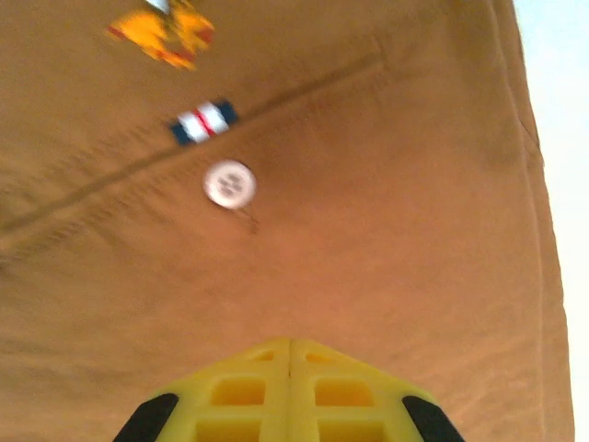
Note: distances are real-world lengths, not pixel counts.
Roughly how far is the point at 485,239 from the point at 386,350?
0.248 feet

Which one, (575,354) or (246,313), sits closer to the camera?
(246,313)

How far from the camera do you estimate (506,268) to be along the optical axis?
0.642 ft

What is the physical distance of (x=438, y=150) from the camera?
0.517ft

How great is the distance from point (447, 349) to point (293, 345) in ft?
0.465

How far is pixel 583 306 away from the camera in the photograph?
0.829 ft

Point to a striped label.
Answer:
(202, 122)

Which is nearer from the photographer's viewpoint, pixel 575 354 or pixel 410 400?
pixel 410 400

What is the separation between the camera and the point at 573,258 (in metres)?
0.233

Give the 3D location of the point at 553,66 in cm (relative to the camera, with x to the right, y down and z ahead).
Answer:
(13.4, -7.9, 18.1)

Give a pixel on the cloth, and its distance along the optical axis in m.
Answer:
(386, 239), 0.161 m

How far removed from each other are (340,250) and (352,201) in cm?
2.2

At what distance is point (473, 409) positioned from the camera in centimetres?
21.3

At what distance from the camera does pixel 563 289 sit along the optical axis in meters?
0.234

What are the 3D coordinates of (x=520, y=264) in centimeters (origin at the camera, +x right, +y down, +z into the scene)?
(12.9, 2.3, 20.0)

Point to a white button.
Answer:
(228, 184)

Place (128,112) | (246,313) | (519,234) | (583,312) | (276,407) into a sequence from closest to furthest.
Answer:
(276,407) → (128,112) → (246,313) → (519,234) → (583,312)

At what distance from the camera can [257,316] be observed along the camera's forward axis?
6.00 inches

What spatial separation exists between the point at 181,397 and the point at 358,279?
0.112 metres

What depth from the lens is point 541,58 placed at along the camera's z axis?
177 mm
